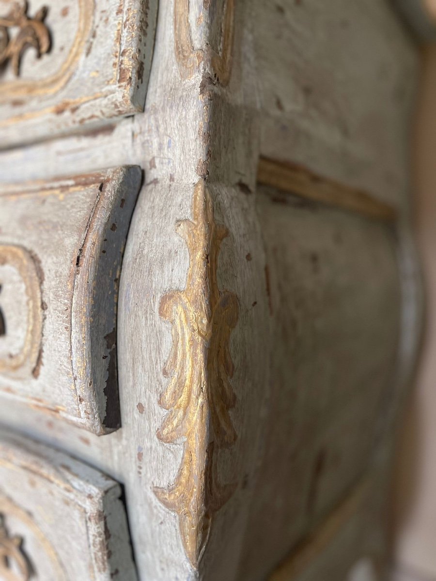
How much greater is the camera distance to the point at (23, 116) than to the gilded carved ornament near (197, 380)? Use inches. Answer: 4 in.
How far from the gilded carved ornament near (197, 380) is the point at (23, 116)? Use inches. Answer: 9 in.
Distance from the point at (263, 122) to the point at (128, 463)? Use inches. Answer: 10 in.
